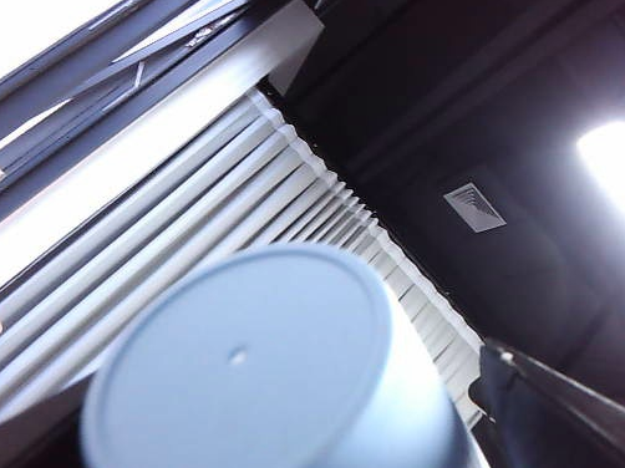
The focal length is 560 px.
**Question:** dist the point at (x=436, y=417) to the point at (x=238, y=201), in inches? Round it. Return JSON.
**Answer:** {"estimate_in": 122}

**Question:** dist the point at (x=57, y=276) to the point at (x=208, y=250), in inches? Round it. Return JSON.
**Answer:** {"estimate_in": 30}

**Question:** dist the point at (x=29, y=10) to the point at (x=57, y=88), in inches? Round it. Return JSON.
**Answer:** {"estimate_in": 39}

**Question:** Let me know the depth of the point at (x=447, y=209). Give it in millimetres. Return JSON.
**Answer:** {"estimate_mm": 3597}

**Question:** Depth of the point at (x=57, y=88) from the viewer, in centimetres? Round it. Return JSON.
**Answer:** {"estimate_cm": 211}

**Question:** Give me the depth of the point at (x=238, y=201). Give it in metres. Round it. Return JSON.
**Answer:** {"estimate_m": 3.14}

